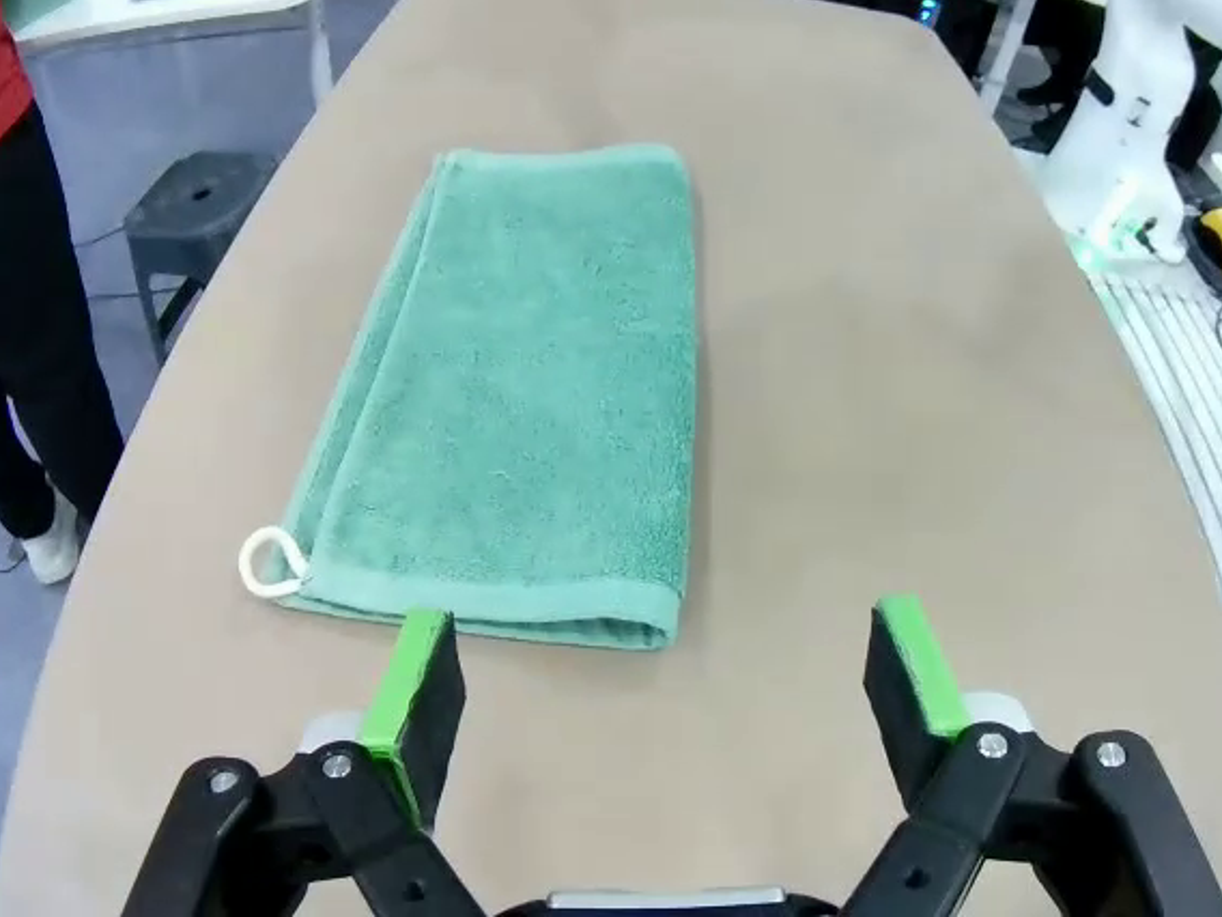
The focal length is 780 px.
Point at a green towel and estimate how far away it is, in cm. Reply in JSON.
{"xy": [500, 474], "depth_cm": 35.7}
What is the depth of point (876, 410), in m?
0.412
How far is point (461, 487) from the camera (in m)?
0.351
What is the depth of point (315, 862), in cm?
9.1
